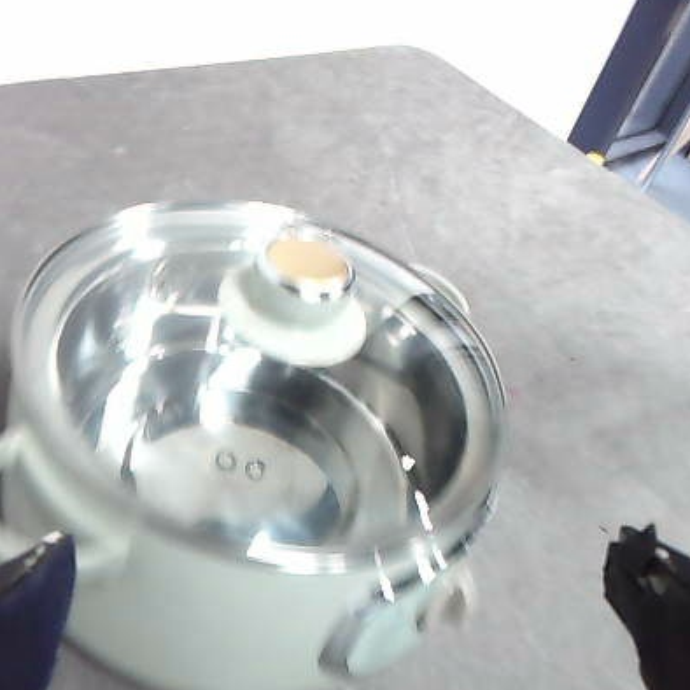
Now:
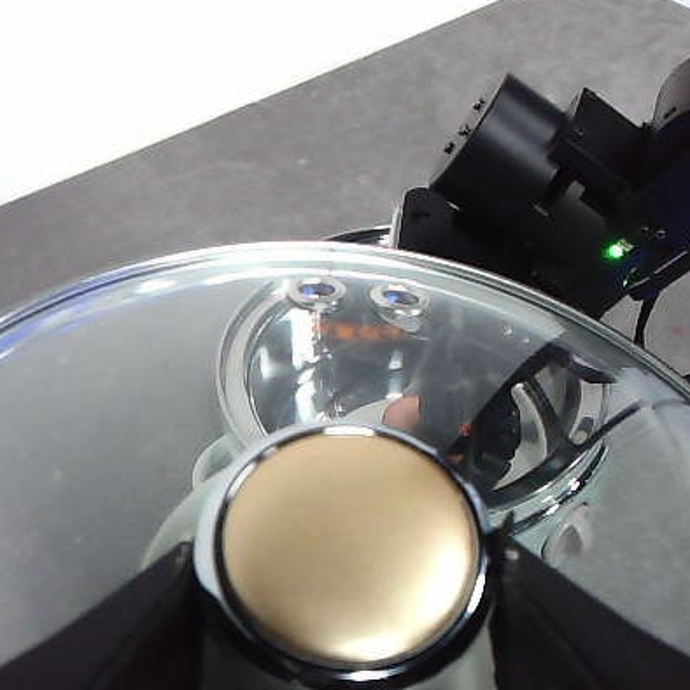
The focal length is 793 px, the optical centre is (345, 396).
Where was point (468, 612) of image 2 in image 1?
moved
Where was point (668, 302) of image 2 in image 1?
[501, 363]
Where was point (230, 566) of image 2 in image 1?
moved
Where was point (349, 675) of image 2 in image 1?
moved
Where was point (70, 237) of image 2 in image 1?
out of view
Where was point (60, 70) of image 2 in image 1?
out of view
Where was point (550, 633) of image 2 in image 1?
on the gripper
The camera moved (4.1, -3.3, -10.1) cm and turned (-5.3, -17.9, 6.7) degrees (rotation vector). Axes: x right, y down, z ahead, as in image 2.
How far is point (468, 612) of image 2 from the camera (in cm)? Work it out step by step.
Match in image 1: it moved, so can't triangulate
Depth ≈ 10.5 cm
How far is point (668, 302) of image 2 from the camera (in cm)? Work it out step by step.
Match in image 1: (501, 363)
Lens distortion: small
Corrected for the turn = (501, 363) rotated by (5.3, 17.9, -6.7) degrees = (777, 244)
Shift in x = 777 - 668 = 109 px
Pixels from centre = 777 - 345 = 432 px
Depth = (focal length * move right - pixels from centre * move ahead) / shift = (793 * 4.1 - 432 * (-10.1)) / 109 = (3251.3 - (-4363.2)) / 109 = 7614.5 / 109 = 69.9 cm
